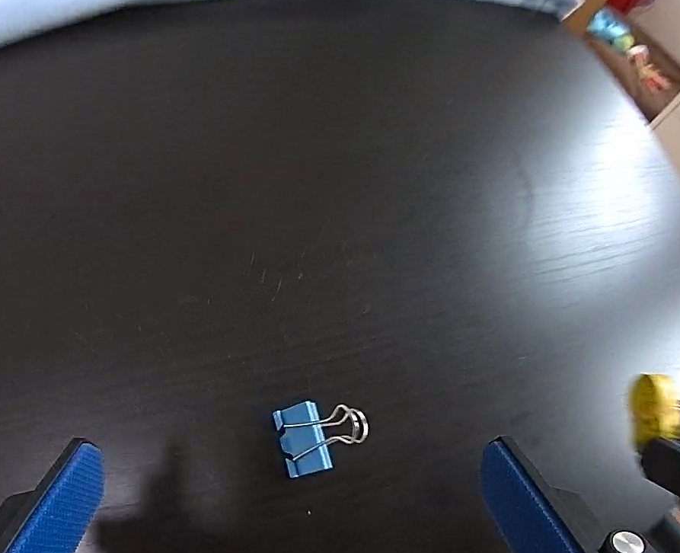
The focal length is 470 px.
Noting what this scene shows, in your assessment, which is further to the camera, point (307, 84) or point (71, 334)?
point (307, 84)

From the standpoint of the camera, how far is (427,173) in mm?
232

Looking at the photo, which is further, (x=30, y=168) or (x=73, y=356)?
(x=30, y=168)

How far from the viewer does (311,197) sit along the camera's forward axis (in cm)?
21.0

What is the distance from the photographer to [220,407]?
16.2 centimetres

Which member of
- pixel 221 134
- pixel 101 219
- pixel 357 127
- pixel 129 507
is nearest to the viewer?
pixel 129 507

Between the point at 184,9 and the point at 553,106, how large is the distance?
254 mm

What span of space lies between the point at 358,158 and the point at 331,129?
0.072 ft

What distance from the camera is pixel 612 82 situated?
34.0cm

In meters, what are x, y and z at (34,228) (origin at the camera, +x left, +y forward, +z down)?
(0.132, 0.173, -0.024)

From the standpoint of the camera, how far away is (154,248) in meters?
0.18

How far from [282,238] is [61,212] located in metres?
0.10

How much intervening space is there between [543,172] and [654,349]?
12.2cm

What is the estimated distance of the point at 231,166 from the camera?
20.8cm

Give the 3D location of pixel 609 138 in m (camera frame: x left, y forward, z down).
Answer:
(-0.201, 0.297, -0.105)

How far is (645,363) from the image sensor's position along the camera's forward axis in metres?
0.22

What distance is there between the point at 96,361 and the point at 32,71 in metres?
0.18

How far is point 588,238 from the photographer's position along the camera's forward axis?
244 millimetres

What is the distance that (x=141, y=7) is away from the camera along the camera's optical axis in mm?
248

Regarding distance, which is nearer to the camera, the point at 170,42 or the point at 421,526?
the point at 421,526

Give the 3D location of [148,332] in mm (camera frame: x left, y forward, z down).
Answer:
(73, 167, 21)

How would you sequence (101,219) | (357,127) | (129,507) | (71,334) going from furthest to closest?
(357,127), (101,219), (71,334), (129,507)

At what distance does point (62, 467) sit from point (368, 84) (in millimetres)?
239
